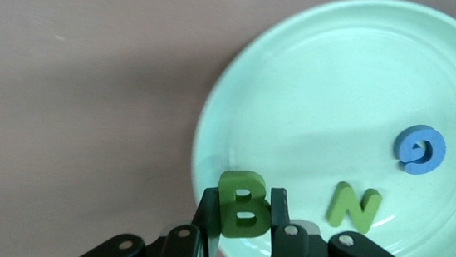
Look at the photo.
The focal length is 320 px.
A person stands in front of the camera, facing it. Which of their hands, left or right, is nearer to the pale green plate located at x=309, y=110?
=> Left
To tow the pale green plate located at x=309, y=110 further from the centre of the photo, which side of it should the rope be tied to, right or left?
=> Right
